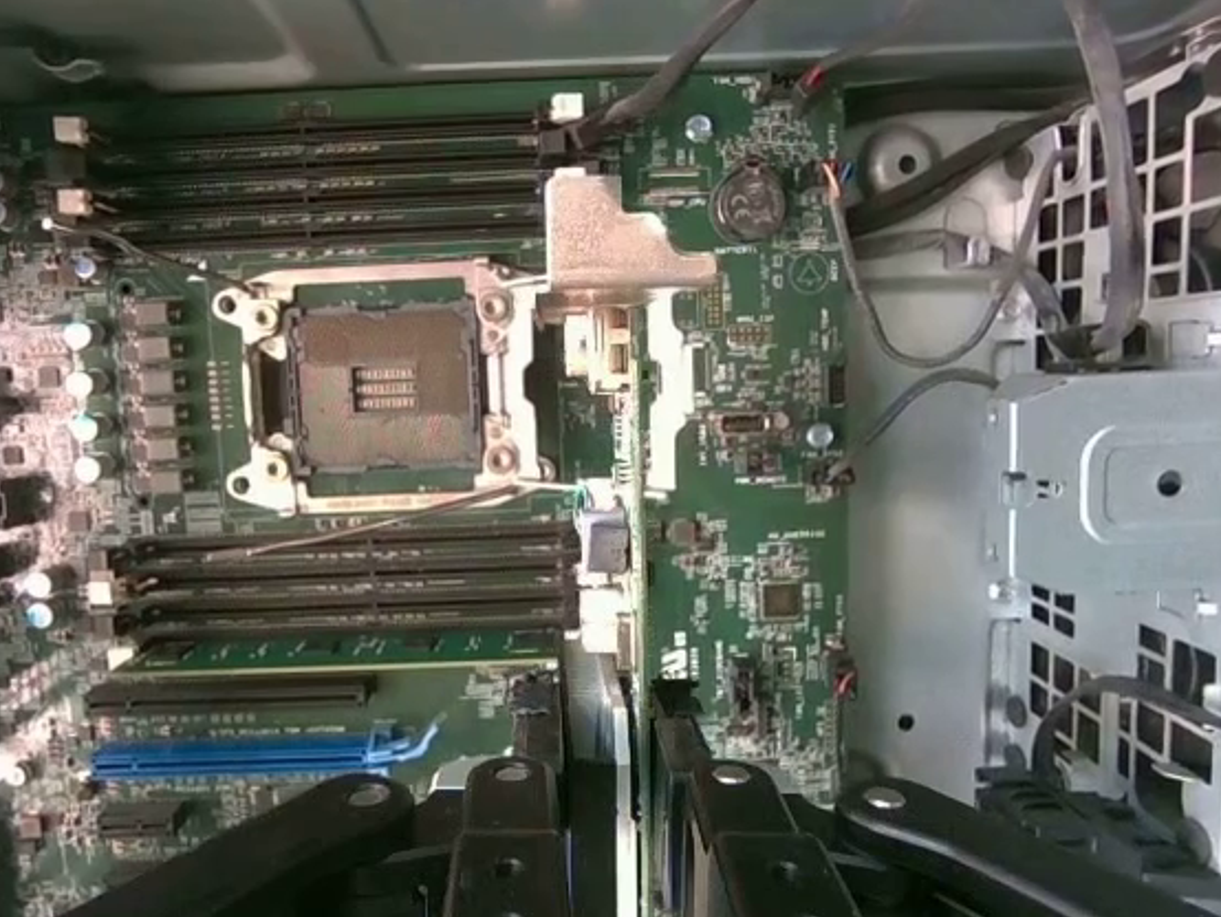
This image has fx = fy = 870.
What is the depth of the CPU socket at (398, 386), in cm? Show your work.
True size ≈ 8.4 cm
Edge pixels: (245, 394), (520, 380)
Size in the image = √((520 − 245)² + (394 − 380)²) = 275 px
Distance = focal length × true size / size in the image = 870 × 8.4 / 275 = 26.6 cm
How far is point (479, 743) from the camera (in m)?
0.281
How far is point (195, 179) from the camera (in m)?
0.263
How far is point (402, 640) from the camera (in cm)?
26.3
